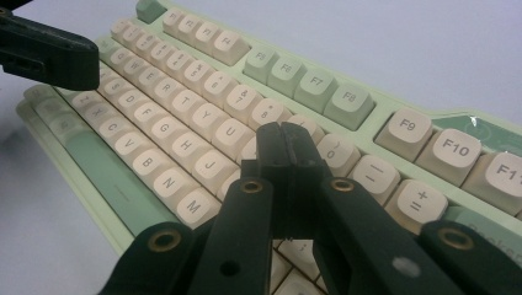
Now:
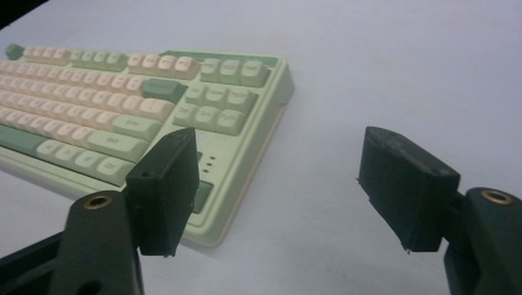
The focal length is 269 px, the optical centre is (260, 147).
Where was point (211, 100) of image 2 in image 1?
out of view
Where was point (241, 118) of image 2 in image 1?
out of view
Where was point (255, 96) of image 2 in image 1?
out of view
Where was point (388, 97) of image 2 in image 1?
out of view
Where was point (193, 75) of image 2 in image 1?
out of view
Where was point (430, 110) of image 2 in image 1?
out of view
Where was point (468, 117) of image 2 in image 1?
out of view
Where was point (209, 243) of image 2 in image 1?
out of view
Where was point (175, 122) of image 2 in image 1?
out of view
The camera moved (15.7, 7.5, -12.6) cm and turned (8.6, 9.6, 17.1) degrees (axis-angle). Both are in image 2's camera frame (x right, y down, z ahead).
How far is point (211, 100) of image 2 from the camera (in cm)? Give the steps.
Same point in image 1: out of view, so can't triangulate
Depth ≈ 19.6 cm
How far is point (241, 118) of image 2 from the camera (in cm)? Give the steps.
Same point in image 1: out of view, so can't triangulate
Depth ≈ 18.5 cm
